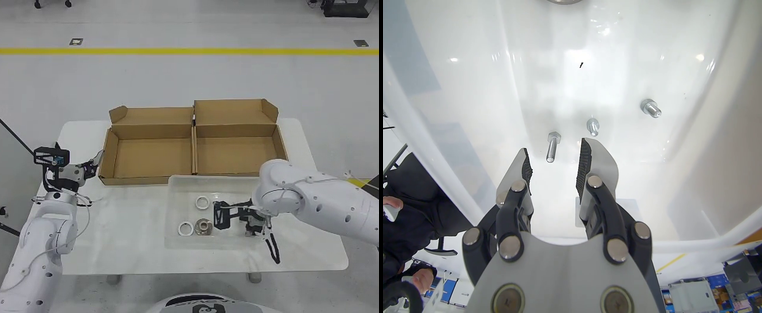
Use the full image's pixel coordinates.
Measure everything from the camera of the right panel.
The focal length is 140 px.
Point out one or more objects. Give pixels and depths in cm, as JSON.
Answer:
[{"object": "shorter bolt", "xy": [592, 126], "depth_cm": 14.0}, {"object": "white tray", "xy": [456, 104], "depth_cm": 14.6}, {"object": "long bolt", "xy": [554, 145], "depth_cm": 14.7}]

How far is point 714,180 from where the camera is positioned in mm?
174

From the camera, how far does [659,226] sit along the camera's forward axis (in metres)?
0.276

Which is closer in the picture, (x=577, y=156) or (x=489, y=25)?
(x=489, y=25)

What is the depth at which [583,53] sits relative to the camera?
0.112m

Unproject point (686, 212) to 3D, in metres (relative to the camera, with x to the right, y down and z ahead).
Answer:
(0.212, 0.105, 0.230)

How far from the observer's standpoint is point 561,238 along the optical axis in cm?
34.5

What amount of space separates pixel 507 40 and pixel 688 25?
0.140m

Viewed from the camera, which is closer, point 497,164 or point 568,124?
point 568,124

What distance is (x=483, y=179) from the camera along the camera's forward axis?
22.3 cm

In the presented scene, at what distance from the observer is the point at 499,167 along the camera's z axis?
20.5cm

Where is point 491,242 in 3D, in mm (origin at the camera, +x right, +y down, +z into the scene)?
(-36, 44, 68)

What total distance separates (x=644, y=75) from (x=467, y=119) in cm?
18.5

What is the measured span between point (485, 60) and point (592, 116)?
0.110 m

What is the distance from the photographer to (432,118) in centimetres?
16.0

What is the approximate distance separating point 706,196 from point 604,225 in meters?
0.231

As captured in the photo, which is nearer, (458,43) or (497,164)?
(458,43)

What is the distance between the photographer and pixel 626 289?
46mm
